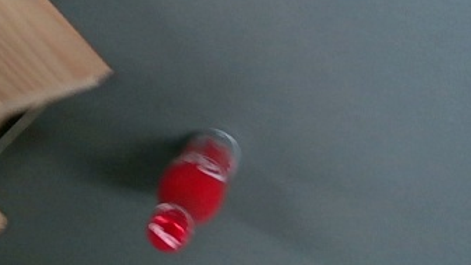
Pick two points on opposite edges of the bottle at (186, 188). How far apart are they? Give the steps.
True span ≈ 5.5 cm
Endpoints: (161, 178), (222, 203)
Span in pixels = √((222 - 161)² + (203 - 178)²) = 66 px
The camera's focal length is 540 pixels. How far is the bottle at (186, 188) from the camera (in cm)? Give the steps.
Depth = focal length · true span / span in pixels = 540 · 5.5 / 66 = 45.0 cm
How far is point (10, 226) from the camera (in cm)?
60.9
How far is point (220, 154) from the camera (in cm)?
49.9
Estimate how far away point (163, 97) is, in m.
0.547
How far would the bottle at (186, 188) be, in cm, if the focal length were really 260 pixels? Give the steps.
Depth = focal length · true span / span in pixels = 260 · 5.5 / 66 = 21.7 cm
